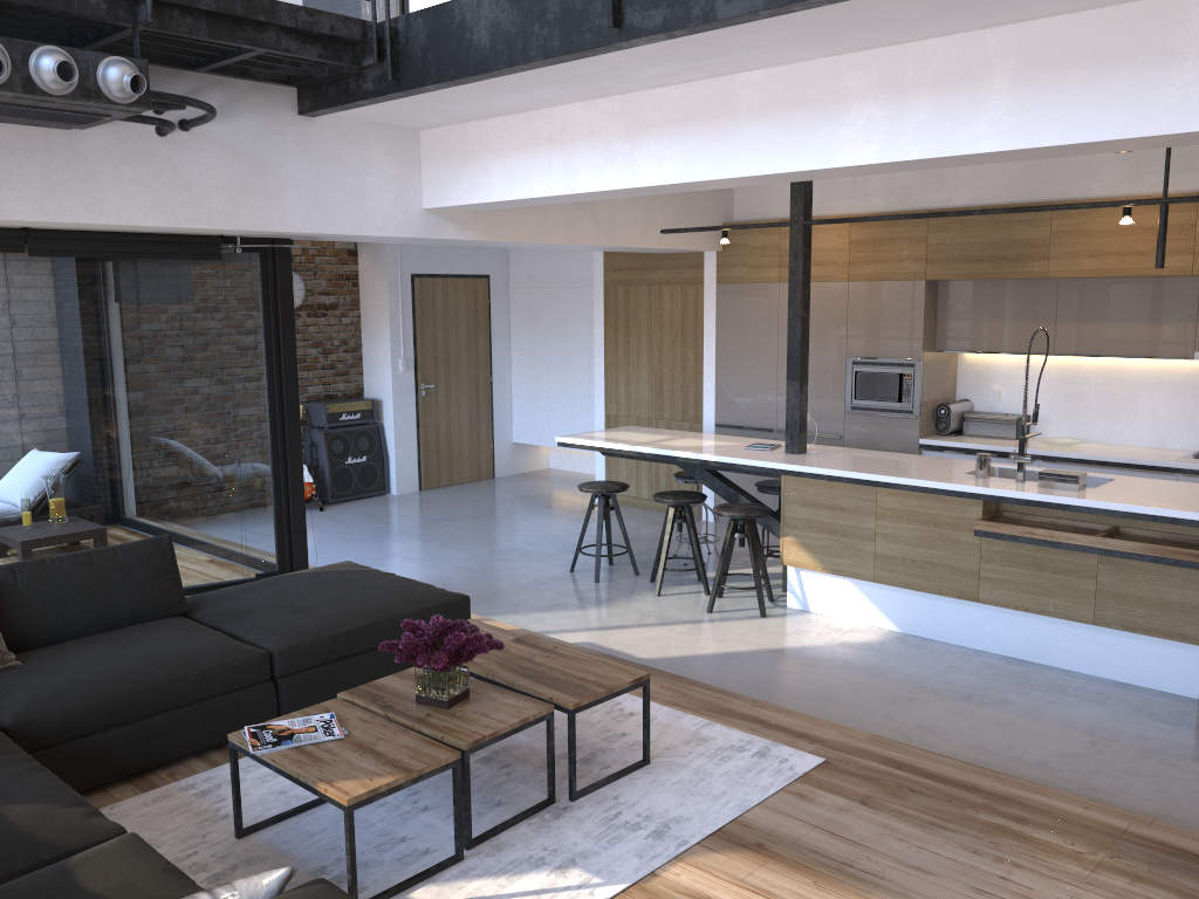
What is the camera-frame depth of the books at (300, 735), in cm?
325.0
